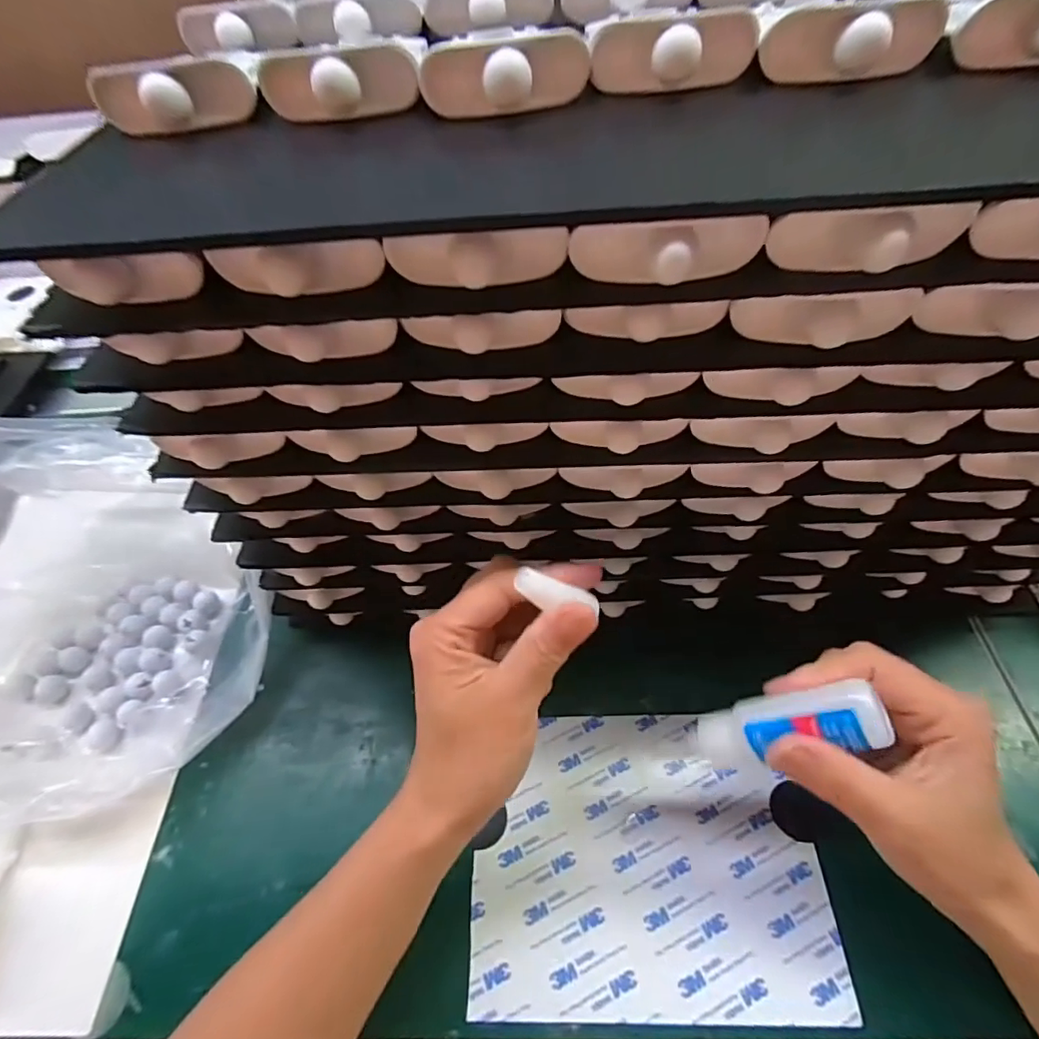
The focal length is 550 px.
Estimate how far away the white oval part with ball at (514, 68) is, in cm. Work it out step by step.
Endpoints: (419, 81), (589, 67)
True span ≈ 5.9 cm
Span in the image = sqrt((589 - 419)^2 + (81 - 67)^2) = 171 px
Depth = focal length * true span / span in the image = 550 * 5.9 / 171 = 19.0 cm
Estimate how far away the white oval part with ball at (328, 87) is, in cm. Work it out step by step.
Endpoints: (260, 91), (417, 75)
True span ≈ 5.7 cm
Span in the image = sqrt((417 - 260)^2 + (91 - 75)^2) = 158 px
Depth = focal length * true span / span in the image = 550 * 5.7 / 158 = 19.8 cm
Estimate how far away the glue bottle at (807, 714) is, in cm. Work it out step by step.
Endpoints: (693, 747), (886, 712)
True span ≈ 8.2 cm
Span in the image = sqrt((886 - 693)^2 + (747 - 712)^2) = 196 px
Depth = focal length * true span / span in the image = 550 * 8.2 / 196 = 23.0 cm
